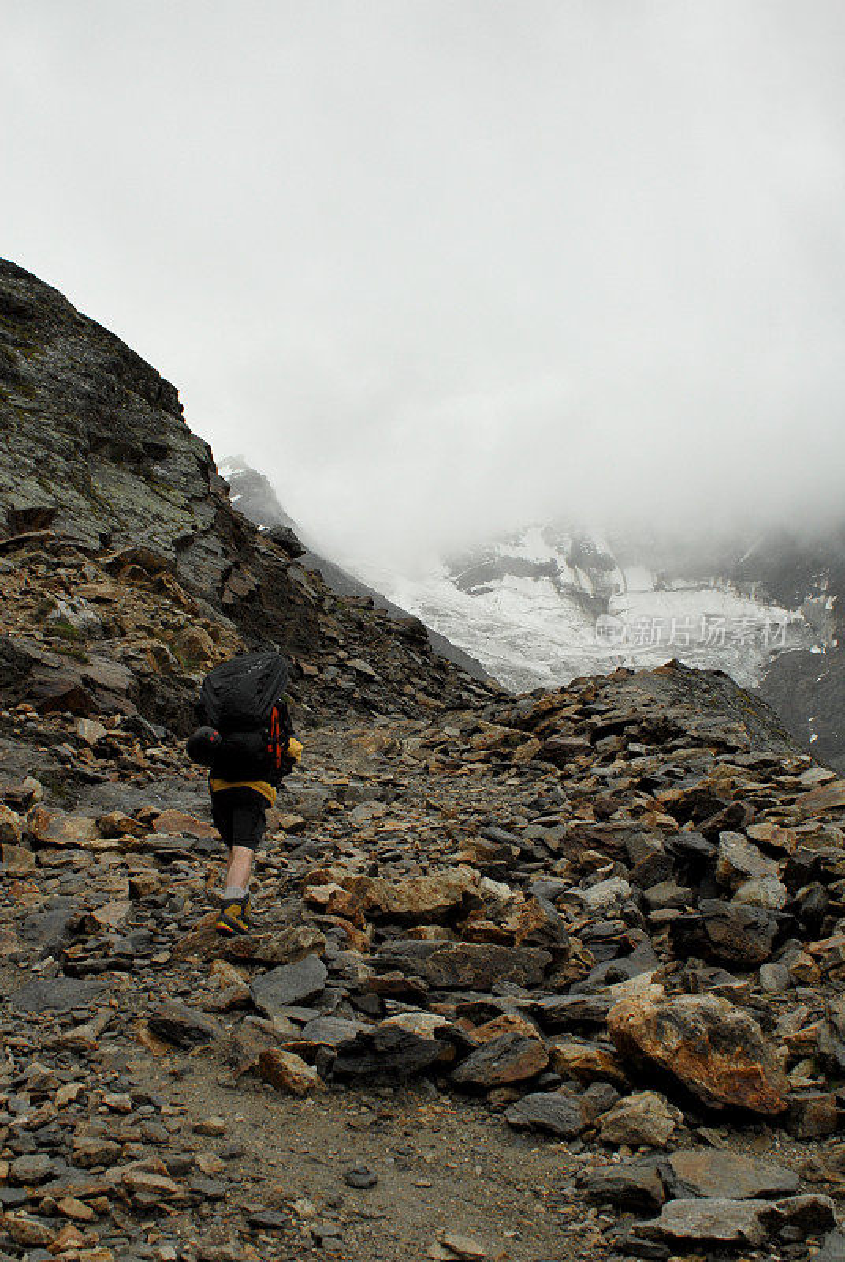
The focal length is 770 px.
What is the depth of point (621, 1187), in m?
2.938
